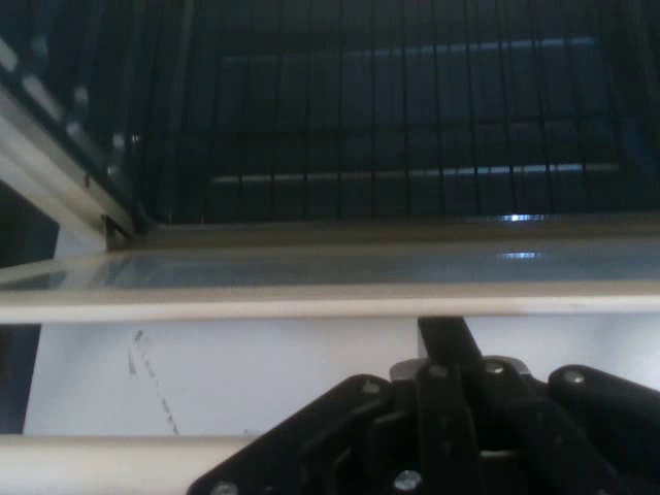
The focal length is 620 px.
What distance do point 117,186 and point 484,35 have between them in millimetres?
299

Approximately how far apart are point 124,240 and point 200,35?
19.1 cm

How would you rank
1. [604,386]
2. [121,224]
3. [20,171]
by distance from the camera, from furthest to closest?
[121,224] > [20,171] > [604,386]

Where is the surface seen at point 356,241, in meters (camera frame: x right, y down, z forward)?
(0.017, -0.003, 0.420)

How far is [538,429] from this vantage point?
0.109 m

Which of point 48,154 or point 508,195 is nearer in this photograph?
point 48,154

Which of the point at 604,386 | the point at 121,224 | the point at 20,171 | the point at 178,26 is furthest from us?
the point at 178,26

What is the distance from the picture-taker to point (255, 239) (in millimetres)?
425

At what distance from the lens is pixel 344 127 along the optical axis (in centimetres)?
47.4

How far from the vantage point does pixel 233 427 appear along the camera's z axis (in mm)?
416

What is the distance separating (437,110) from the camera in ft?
1.549

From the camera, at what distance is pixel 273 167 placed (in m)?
0.467

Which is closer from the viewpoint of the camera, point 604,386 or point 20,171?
point 604,386

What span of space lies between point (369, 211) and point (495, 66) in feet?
0.502

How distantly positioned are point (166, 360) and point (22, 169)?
0.171m

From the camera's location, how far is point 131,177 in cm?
41.8

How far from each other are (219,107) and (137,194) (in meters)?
0.105

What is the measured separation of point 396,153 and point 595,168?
141mm

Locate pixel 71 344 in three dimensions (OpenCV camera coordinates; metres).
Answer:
(-0.183, 0.069, 0.444)

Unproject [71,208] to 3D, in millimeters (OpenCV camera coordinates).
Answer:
(-150, -22, 365)

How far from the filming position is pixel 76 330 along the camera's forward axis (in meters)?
0.447

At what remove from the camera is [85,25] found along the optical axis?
0.373 metres

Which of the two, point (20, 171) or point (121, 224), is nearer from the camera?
point (20, 171)
